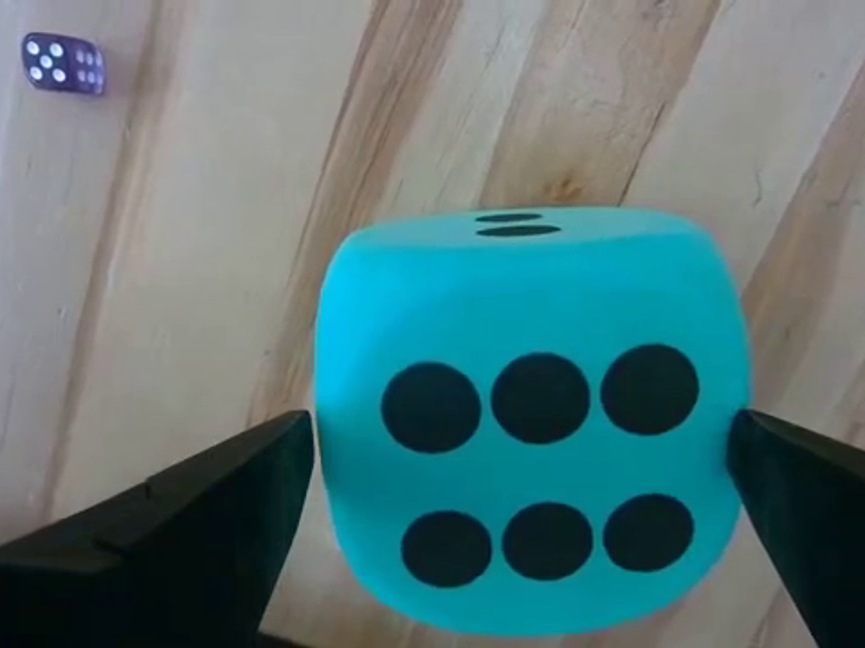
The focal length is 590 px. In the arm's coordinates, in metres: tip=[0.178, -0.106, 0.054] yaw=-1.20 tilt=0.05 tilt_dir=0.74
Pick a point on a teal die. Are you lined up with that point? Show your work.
Teal die: pixel (534, 353)
Going straight down, the gripper lands at: (524, 430)
Error right in the picture: about 0.001 m
Error up in the picture: about 0.018 m
Picture right, in the arm's axes = (cos(yaw), sin(yaw)) = (cos(-1.20), sin(-1.20)) = (0.362, -0.932)
Picture up, in the arm's axes = (-sin(yaw), cos(yaw)) = (0.932, 0.362)
Move = error right * picture right + error up * picture up = 0.001 * (0.362, -0.932) + 0.018 * (0.932, 0.362) = (0.017, 0.006) m
Goal = tip + move = (0.178, -0.106) + (0.017, 0.006) = (0.195, -0.100) m
Length of the move = sqrt(0.017^2 + 0.006^2) = 0.018 m
Lined up (within 0.02 m)? 0.018 < 0.02, so yes
